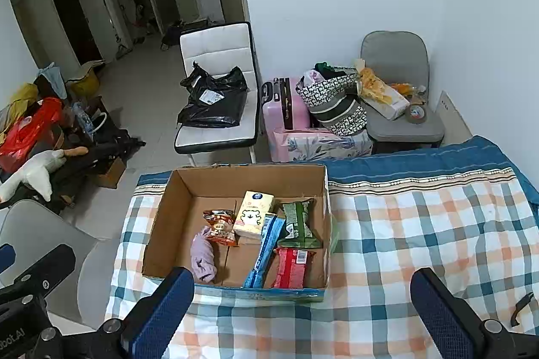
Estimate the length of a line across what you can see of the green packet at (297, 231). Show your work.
True span: about 9.3 cm
Edges: (293, 202), (300, 248)
Span in the image = sqrt((300 - 293)^2 + (248 - 202)^2) = 47 px
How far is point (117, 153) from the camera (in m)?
1.493
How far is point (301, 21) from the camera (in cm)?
107.0
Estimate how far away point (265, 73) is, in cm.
132.4
